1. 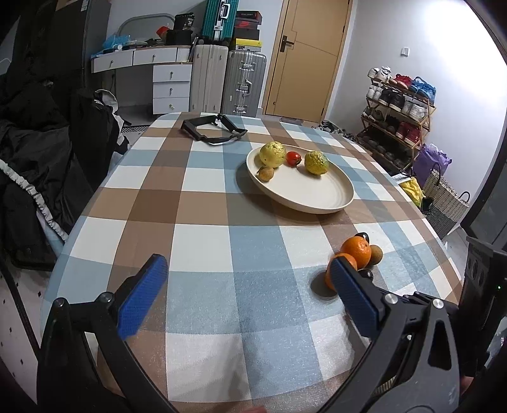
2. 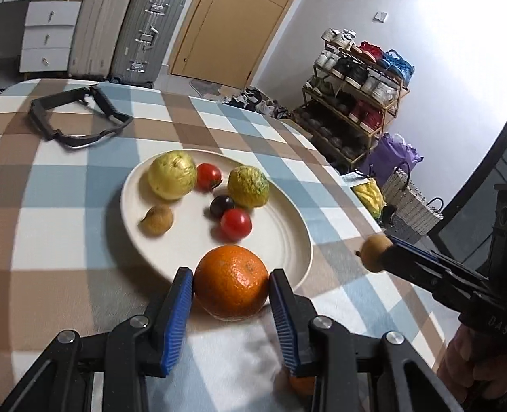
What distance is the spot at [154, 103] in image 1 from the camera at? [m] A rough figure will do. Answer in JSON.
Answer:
{"result_m": 1.62}
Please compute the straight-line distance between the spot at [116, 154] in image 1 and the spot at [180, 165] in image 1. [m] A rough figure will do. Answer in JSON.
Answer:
{"result_m": 0.79}
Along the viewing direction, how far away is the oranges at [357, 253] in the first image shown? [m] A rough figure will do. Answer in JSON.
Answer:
{"result_m": 0.22}
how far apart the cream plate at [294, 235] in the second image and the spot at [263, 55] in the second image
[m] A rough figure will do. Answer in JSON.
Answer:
{"result_m": 3.06}
